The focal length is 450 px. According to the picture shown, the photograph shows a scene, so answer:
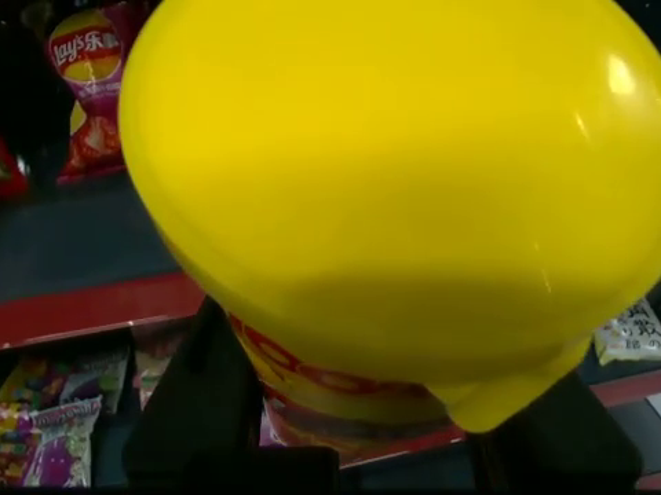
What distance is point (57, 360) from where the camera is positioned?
78.6 centimetres

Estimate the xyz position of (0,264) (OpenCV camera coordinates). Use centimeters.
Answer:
(-29.2, 1.5, 39.0)

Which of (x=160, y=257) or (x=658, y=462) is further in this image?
(x=658, y=462)

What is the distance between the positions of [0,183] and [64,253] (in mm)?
163

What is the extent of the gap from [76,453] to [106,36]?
0.568m

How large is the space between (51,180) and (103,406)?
39.1 cm

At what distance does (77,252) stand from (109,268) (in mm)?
47

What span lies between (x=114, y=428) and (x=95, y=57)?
0.545m

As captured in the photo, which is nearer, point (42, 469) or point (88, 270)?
point (88, 270)

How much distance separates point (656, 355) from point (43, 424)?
978mm

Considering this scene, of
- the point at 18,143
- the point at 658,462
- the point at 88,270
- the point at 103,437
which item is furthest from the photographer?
the point at 658,462

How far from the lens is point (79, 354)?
80.0cm

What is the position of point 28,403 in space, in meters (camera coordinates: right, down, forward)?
(-0.489, 0.253, 0.711)

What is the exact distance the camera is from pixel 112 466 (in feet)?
2.130

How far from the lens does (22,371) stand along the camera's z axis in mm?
763

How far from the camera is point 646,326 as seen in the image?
2.539ft

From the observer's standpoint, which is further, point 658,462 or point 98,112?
point 658,462

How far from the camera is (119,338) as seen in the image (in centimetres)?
81.7

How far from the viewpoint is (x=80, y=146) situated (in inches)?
18.58

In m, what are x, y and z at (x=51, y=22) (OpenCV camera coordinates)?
(-0.291, -0.235, 0.464)

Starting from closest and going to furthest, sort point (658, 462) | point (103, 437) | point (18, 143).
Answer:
point (18, 143) → point (103, 437) → point (658, 462)

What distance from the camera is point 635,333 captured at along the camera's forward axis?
2.507 feet

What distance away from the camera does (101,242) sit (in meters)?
0.403
